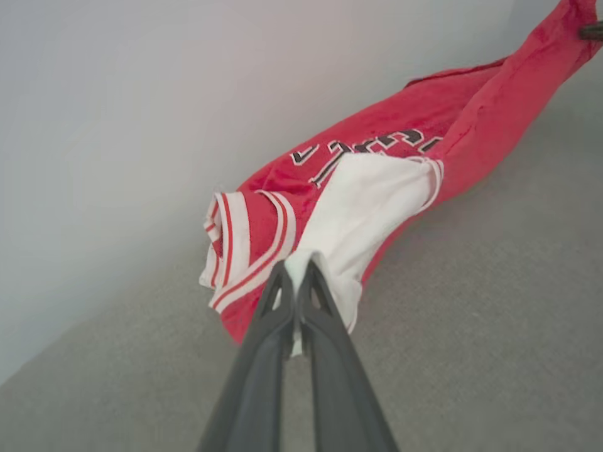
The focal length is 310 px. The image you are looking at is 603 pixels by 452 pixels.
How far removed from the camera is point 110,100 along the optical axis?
28.7cm

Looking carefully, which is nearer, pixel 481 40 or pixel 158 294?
pixel 158 294

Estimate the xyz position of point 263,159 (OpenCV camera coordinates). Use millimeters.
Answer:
(-53, -92, 422)

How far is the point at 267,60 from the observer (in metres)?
0.333

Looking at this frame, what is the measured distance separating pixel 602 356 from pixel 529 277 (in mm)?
68

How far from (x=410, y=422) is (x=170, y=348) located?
202mm

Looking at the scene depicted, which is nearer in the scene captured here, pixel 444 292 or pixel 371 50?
pixel 444 292

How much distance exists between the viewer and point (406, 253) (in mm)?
280

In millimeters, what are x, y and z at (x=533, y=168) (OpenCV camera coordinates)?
(236, -58, 308)

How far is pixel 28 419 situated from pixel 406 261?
1.209 ft

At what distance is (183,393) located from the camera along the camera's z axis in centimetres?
24.8

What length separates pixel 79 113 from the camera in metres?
0.282

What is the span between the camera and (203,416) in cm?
23.5

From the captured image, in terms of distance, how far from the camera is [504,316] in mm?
232

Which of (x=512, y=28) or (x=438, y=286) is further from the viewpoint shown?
(x=512, y=28)

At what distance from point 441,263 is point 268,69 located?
0.272 m

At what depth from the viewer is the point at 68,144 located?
29.5cm
